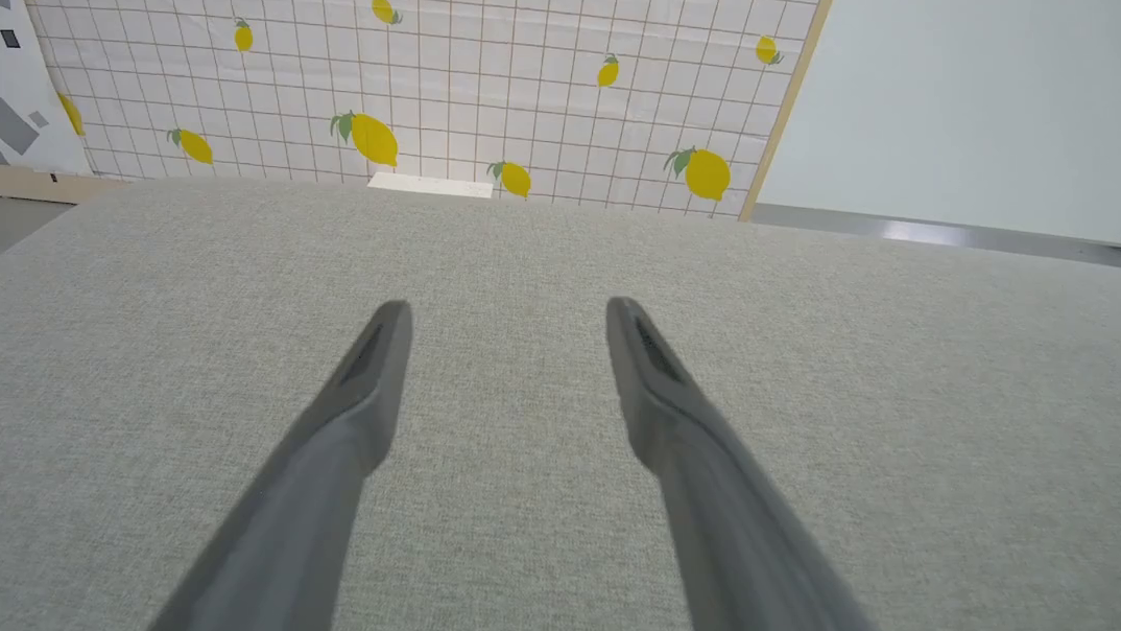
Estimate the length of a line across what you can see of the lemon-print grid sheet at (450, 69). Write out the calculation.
Real span ~ 125.8 cm
Endpoints: (49, 69), (794, 69)
Apparent span = 794 - 49 = 745 px
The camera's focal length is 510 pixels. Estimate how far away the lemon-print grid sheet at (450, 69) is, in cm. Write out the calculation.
Depth = focal length * real span / apparent span = 510 * 125.8 / 745 = 86.1 cm
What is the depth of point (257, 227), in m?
0.356
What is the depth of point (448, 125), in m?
0.881
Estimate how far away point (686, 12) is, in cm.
75.2
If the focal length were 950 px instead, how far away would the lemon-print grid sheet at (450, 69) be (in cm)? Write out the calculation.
Depth = focal length * real span / apparent span = 950 * 125.8 / 745 = 160.4 cm
